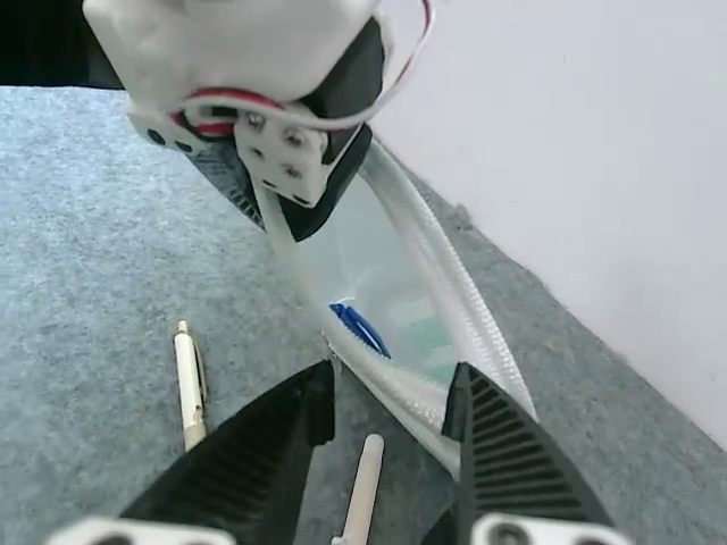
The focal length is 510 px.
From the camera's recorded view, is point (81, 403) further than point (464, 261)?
No

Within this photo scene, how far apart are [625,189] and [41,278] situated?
422mm

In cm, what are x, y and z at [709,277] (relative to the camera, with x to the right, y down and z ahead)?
(24.3, 0.3, 37.3)

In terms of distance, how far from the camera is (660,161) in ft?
1.264

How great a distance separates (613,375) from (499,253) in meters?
0.148

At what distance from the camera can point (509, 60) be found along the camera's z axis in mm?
468

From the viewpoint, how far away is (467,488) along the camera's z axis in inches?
3.31

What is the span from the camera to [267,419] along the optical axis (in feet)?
0.332

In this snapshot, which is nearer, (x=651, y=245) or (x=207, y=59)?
(x=207, y=59)

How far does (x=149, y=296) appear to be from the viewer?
1.099 ft

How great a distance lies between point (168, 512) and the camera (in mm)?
76

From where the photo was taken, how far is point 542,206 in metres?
0.465

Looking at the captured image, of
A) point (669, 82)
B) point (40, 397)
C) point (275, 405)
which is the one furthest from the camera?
point (669, 82)

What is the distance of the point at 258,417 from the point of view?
0.101 m

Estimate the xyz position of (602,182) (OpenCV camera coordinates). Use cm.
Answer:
(18.6, -7.5, 42.1)

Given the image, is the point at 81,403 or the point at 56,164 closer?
the point at 81,403

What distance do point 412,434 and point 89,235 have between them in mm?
260

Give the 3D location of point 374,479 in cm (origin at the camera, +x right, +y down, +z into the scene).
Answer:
(0.0, 11.2, 27.8)

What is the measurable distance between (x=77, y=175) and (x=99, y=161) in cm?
2.7

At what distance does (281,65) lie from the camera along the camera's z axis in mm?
117

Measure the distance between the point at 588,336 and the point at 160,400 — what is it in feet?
1.110

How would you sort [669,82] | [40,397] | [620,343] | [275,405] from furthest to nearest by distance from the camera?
[620,343], [669,82], [40,397], [275,405]

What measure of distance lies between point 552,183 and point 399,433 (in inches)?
10.57
